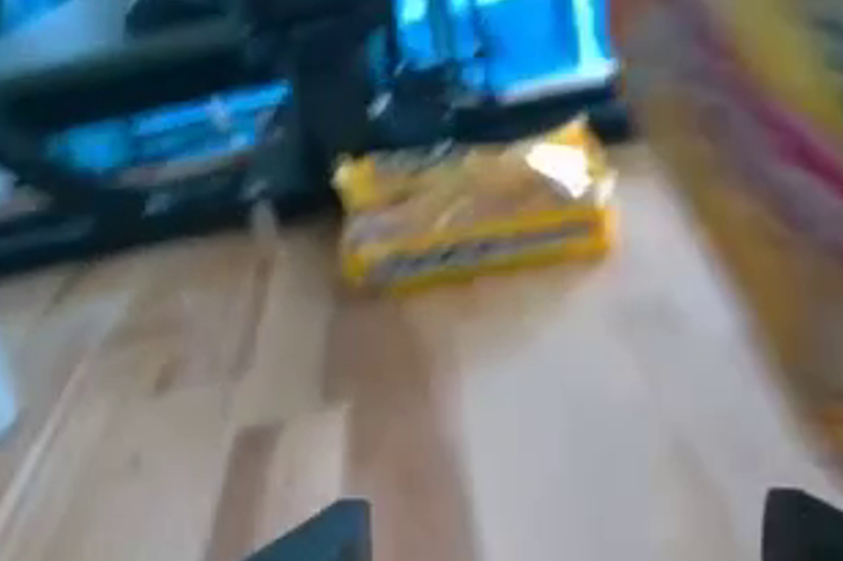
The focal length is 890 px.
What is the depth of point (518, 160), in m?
0.419
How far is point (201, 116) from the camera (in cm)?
75.8
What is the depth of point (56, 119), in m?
0.791
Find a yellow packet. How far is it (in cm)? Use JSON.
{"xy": [463, 212], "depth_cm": 40.2}
